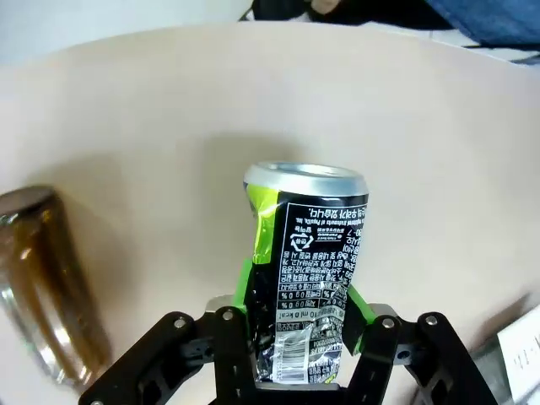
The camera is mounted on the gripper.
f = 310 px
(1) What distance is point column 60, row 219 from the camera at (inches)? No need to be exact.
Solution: about 6 inches
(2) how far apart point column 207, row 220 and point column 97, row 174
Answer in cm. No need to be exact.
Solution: about 7 centimetres
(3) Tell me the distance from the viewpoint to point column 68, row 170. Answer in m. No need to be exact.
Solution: about 0.14 metres
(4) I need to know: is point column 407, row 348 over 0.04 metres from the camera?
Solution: yes
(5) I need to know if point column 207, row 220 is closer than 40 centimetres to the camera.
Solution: yes
